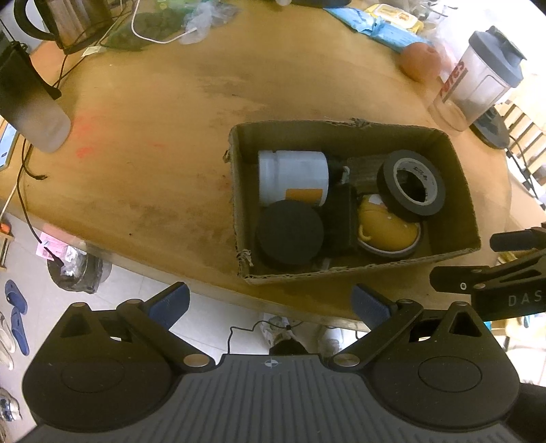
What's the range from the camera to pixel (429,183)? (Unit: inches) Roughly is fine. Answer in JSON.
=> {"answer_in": 9}
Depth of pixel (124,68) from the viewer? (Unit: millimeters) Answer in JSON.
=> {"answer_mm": 321}
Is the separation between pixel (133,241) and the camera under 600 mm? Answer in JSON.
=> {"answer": true}
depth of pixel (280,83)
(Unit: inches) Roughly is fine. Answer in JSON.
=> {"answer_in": 12}
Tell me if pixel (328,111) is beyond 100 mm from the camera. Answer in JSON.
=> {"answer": true}
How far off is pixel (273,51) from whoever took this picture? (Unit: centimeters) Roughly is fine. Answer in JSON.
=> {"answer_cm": 34}
